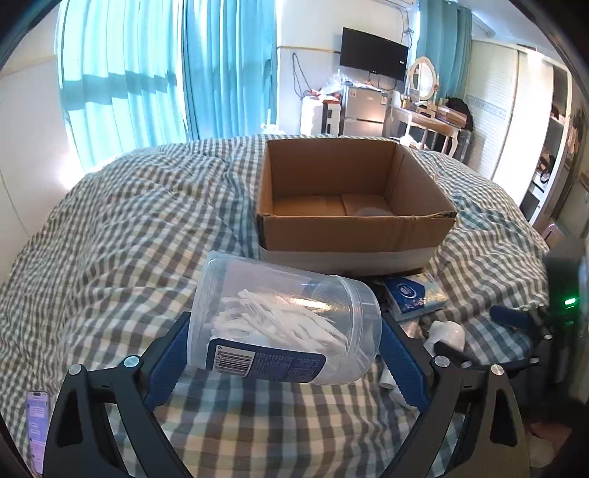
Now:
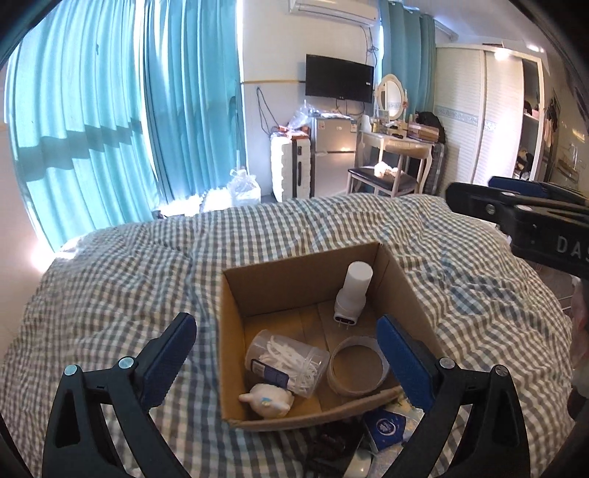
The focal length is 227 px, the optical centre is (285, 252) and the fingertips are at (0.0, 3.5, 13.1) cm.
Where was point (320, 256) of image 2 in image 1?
[348, 144]
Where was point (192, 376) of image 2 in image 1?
[221, 229]
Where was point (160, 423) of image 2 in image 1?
[181, 252]
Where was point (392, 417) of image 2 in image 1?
[411, 284]
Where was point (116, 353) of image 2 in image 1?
[149, 208]
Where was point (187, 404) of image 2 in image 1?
[211, 248]
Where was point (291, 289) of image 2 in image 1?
[321, 171]
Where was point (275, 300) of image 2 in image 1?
[305, 181]
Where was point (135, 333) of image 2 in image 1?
[172, 197]
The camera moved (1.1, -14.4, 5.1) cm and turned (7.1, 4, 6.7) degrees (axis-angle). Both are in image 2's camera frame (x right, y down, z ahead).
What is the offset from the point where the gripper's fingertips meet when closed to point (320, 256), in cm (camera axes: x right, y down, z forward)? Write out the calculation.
In image 1: (348, 144)
Lens distortion: too large to triangulate
Estimated depth ≈ 28.7 cm
Right of the camera = (x - centre x) × depth / focal length = (320 - 285) × 28.7 / 227 = 4.4 cm
Down from the camera = (y - centre y) × depth / focal length = (256 - 252) × 28.7 / 227 = 0.5 cm
Offset = (right, down, depth) - fingertips = (4.4, 0.5, 28.7) - (0.0, 3.5, 13.1) = (4.4, -3.0, 15.6) cm
Would closing now pinch that exact spot? no
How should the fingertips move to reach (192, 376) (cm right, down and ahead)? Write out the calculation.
In image 1: (221, 229)
Lens distortion: too large to triangulate
Estimated depth ≈ 24.7 cm
Right of the camera ≈ -12.2 cm
Down from the camera ≈ 16.3 cm
Offset = (right, down, depth) - fingertips = (-12.2, 16.3, 24.7) - (0.0, 3.5, 13.1) = (-12.2, 12.8, 11.6) cm
Would closing now pinch that exact spot? no
